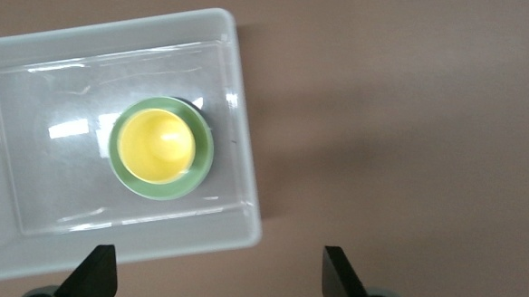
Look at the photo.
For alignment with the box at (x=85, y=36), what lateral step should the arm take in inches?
Left: 6.0 inches

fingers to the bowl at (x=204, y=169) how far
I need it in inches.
9.3 inches

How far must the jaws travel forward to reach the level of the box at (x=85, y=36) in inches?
8.3 inches

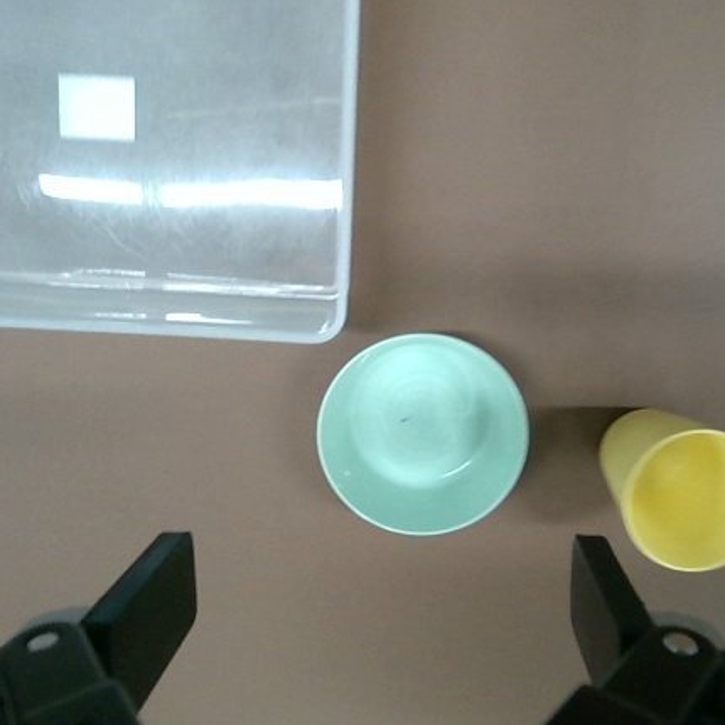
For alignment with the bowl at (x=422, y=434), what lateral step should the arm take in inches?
Right: 0.4 inches

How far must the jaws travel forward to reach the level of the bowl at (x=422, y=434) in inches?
9.9 inches

